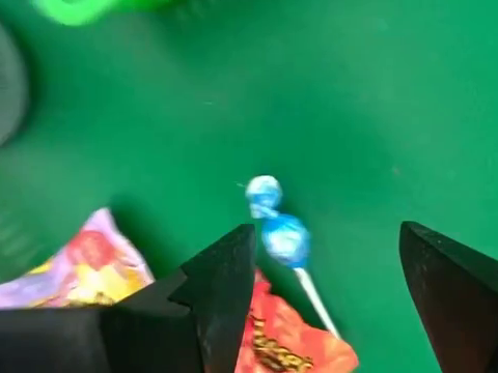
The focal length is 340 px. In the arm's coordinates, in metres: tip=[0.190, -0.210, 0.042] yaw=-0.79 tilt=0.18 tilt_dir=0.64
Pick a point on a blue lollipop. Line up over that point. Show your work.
Blue lollipop: pixel (282, 240)
Spot straight below the gripper: (313, 206)
Offset right in the picture: about -0.015 m
Offset up in the picture: about -0.012 m
Picture right, in the arm's axes = (cos(yaw), sin(yaw)) = (cos(-0.79), sin(-0.79)) = (0.704, -0.710)
Picture up, in the arm's axes = (-sin(yaw), cos(yaw)) = (0.710, 0.704)
Move = offset right * picture right + offset up * picture up = -0.015 * (0.704, -0.710) + (-0.012) * (0.710, 0.704) = (-0.019, 0.002) m
Target = tip + move = (0.190, -0.210) + (-0.019, 0.002) = (0.171, -0.208) m
Distance to move = sqrt((-0.019)^2 + 0.002^2) = 0.019 m
Lined up before the move (within 0.02 m)? 0.019 < 0.02, so yes
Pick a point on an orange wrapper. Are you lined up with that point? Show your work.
Orange wrapper: pixel (284, 337)
Spot straight below the gripper: (313, 206)
Offset right in the picture: about -0.014 m
Offset up in the picture: about -0.058 m
Picture right, in the arm's axes = (cos(yaw), sin(yaw)) = (cos(-0.79), sin(-0.79)) = (0.704, -0.710)
Picture up, in the arm's axes = (-sin(yaw), cos(yaw)) = (0.710, 0.704)
Move = offset right * picture right + offset up * picture up = -0.014 * (0.704, -0.710) + (-0.058) * (0.710, 0.704) = (-0.051, -0.031) m
Target = tip + move = (0.190, -0.210) + (-0.051, -0.031) = (0.139, -0.241) m
Distance to move = sqrt((-0.051)^2 + (-0.031)^2) = 0.060 m
Lined up (within 0.02 m)? 0.060 >= 0.02, so no
